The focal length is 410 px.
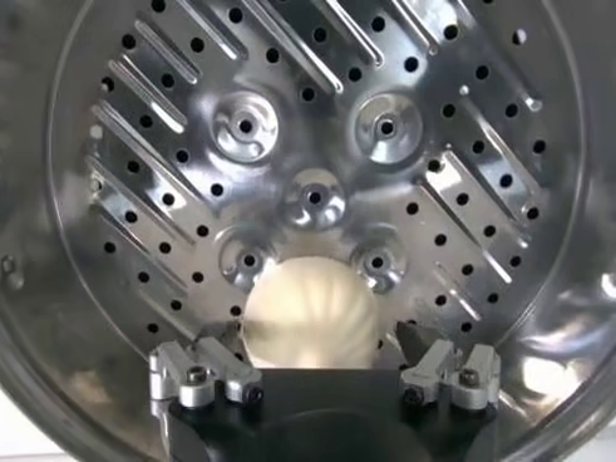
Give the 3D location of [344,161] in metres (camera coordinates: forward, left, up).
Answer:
(0.217, -0.019, 0.037)

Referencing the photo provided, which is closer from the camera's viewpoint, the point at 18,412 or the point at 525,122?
the point at 525,122

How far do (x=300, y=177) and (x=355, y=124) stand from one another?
39 millimetres

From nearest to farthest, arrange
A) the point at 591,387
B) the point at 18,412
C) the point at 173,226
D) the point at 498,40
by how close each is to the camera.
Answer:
the point at 591,387
the point at 498,40
the point at 173,226
the point at 18,412

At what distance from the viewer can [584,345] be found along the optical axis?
0.190m

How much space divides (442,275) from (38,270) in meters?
0.214

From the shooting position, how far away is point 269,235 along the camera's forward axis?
0.229m

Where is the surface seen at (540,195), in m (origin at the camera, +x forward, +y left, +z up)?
(0.220, -0.124, 0.019)

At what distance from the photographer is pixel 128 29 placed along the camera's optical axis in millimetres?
196

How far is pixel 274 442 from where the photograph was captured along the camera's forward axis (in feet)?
0.411

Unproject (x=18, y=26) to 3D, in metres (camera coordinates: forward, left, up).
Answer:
(0.160, 0.116, 0.081)

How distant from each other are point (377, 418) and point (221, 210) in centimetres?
13.5

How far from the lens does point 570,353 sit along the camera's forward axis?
0.194 m

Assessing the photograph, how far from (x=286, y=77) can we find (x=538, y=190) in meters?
0.145

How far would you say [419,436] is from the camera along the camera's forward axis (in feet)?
0.428

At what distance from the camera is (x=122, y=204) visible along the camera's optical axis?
223 mm

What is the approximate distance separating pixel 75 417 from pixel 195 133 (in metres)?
0.146

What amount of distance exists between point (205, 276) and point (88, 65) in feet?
0.406

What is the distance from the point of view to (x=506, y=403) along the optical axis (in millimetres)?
197

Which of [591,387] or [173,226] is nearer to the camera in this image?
[591,387]

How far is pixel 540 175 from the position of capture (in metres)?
0.218

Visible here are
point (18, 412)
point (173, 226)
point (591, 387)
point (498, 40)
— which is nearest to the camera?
point (591, 387)

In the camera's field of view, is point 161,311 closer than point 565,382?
No
